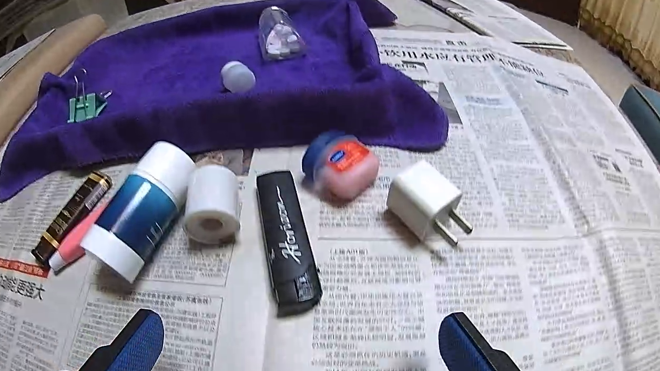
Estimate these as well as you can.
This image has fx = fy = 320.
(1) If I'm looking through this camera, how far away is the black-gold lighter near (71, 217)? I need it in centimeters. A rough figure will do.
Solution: The camera is 18cm from the black-gold lighter near (71, 217).
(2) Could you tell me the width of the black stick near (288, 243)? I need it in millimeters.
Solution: 22mm or so.
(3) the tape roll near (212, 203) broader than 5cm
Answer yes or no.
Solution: no
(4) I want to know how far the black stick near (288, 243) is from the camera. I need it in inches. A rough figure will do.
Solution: Depth: 6in.
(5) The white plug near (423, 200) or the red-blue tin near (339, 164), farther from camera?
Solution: The red-blue tin is further away.
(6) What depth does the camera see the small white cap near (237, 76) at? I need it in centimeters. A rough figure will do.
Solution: Estimated at 23cm.
